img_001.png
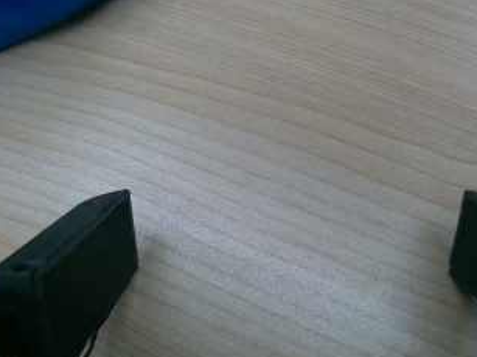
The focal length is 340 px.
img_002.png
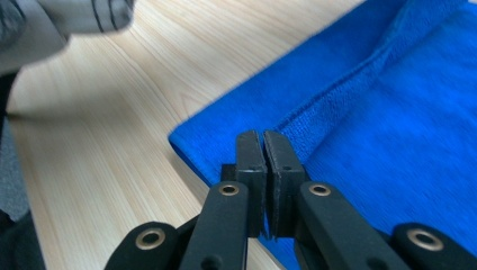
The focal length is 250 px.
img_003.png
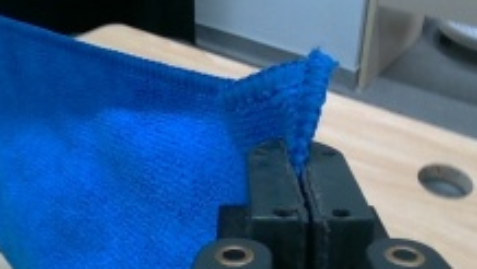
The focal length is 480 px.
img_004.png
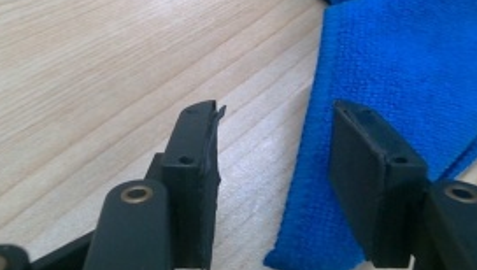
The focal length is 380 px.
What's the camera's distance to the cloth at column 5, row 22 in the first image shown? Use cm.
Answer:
13.8 centimetres
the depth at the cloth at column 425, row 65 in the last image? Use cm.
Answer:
13.1 centimetres
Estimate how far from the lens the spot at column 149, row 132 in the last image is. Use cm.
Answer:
14.9 centimetres
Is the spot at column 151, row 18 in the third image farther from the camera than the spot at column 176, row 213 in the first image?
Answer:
yes
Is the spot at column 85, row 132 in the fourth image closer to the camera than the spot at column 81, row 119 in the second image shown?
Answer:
yes
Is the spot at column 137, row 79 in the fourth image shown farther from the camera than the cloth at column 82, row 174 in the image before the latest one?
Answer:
no
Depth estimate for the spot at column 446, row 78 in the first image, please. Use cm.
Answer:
12.4 centimetres
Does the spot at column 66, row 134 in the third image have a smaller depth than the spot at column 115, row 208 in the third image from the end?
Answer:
no
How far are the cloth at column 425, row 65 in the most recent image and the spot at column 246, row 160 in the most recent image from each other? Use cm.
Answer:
7.2 centimetres
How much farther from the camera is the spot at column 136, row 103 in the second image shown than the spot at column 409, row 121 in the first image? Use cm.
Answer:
9.0 centimetres
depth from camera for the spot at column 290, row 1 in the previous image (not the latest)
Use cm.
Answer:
174.9 centimetres
